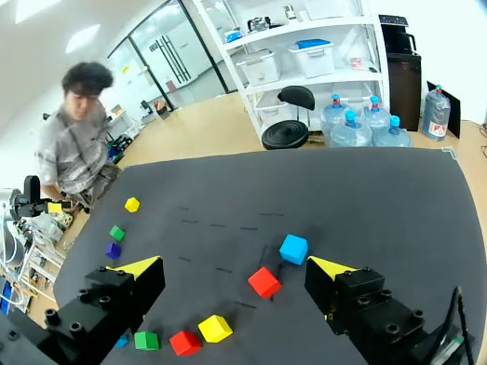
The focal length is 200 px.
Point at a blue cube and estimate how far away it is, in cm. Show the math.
Position in the image: (294, 249)
Edges: (289, 261), (299, 237)
Span in the image = sqrt((299 - 289)**2 + (261 - 237)**2) = 26 px
Real span ~ 3.5 cm
Depth = focal length * real span / span in the image = 200 * 3.5 / 26 = 26.9 cm
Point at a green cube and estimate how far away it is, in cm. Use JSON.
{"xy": [145, 341], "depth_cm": 21.8}
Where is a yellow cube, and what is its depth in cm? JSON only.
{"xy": [213, 328], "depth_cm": 21.3}
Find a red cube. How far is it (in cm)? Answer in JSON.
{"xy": [263, 280], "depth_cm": 23.8}
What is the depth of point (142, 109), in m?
4.15
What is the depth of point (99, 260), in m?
0.44
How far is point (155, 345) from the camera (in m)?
0.23
